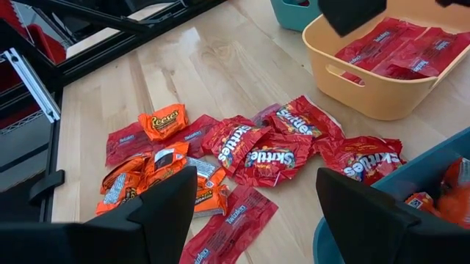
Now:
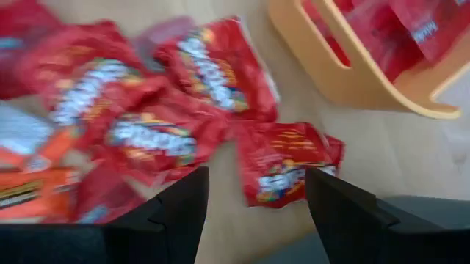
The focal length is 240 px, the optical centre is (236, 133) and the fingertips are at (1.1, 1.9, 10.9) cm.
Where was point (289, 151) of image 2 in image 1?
[358, 151]
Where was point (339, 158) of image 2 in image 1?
[398, 148]
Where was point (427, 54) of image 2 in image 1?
[428, 74]
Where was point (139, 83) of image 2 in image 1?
[258, 130]
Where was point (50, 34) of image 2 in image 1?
[214, 125]
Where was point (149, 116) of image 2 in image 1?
[265, 146]
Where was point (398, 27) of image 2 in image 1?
[401, 70]
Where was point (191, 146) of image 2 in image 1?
[291, 157]
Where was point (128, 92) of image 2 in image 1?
[253, 135]
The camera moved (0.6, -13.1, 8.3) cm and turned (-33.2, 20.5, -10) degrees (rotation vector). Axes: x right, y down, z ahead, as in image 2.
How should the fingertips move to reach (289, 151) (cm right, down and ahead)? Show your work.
Same point in image 1: (358, 151)
Lens distortion: small
With the camera's turn undone = (358, 151) rotated by (33.2, -20.5, 10) degrees = (276, 21)
Shift in y = 21 - 151 = -130 px
Pixels from centre = 21 - 133 = -112 px
Depth = (focal length * move down - pixels from centre * move ahead) / shift = (240 * (-13.1) - (-112) * 8.3) / (-130) = (-3144 - (-929.6)) / (-130) = -2214.4 / (-130) = 17.0 cm
Right of the camera = (x - centre x) * depth / focal length = (289 - 236) * 17.0 / 240 = 3.8 cm
Down from the camera = (y - centre y) * depth / focal length = (151 - 133) * 17.0 / 240 = 1.3 cm
From the fingertips = (right, down, depth) - fingertips = (3.8, 1.3, 17.0) - (1.1, 1.9, 10.9) = (2.7, -0.6, 6.1) cm
Between the fingers? no
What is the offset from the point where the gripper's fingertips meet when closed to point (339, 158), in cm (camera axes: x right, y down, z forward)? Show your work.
Same point in image 1: (398, 148)
Lens distortion: small
With the camera's turn undone = (398, 148) rotated by (33.2, -20.5, 10) degrees = (310, 27)
Shift in y = 27 - 158 = -131 px
Pixels from centre = 27 - 133 = -106 px
Depth = (focal length * move down - pixels from centre * move ahead) / shift = (240 * (-13.1) - (-106) * 8.3) / (-131) = (-3144 - (-879.8)) / (-131) = -2264.2 / (-131) = 17.3 cm
Right of the camera = (x - centre x) * depth / focal length = (339 - 236) * 17.3 / 240 = 7.4 cm
Down from the camera = (y - centre y) * depth / focal length = (158 - 133) * 17.3 / 240 = 1.8 cm
From the fingertips = (right, down, depth) - fingertips = (7.4, 1.8, 17.3) - (1.1, 1.9, 10.9) = (6.3, -0.1, 6.4) cm
Between the fingers? no
